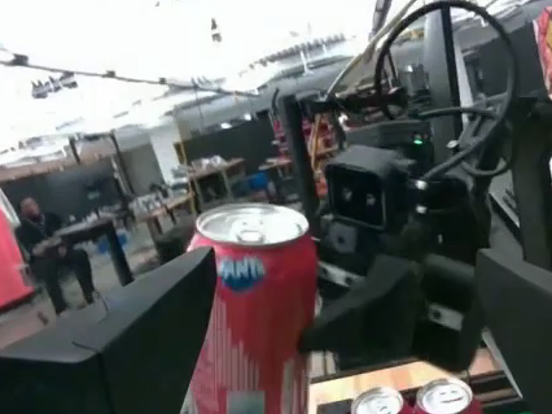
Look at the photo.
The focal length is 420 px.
Need the left-right offset of the raised can at x=254, y=305 wrt the fingertips. (in meters) Digits only. Count right as positive.

-0.03

What's the distance from my viewpoint to the raised can at x=254, y=305 in meters? Digits only.

0.18

